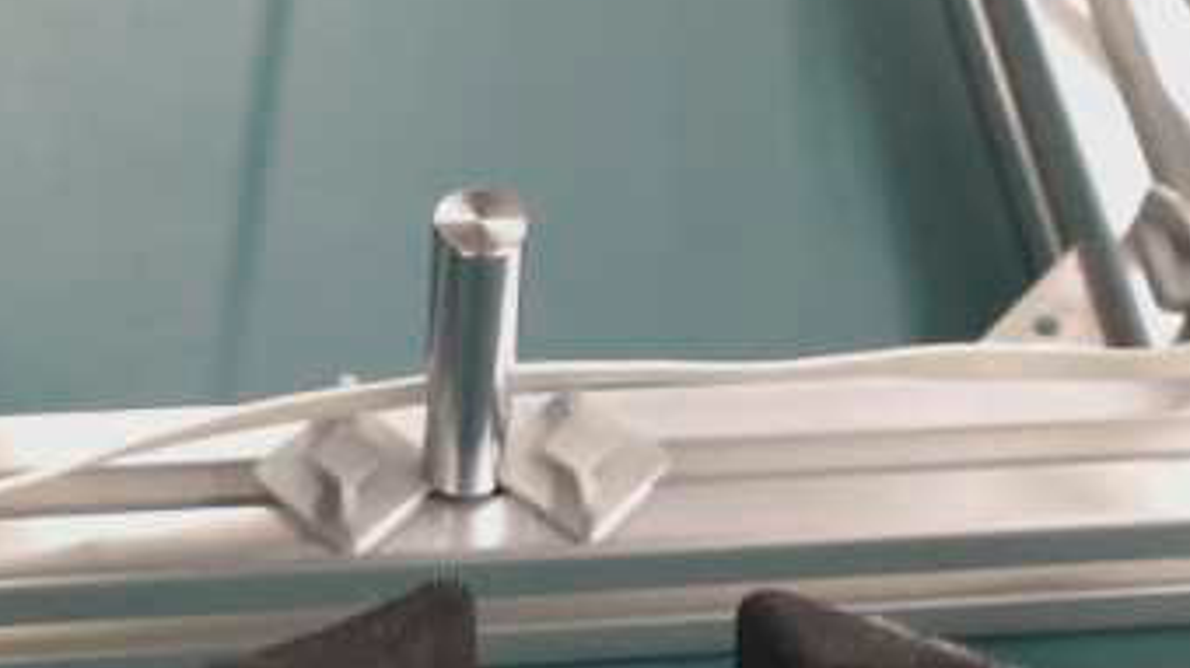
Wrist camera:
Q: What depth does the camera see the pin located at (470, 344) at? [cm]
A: 29.3
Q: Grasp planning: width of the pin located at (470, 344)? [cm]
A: 1.2
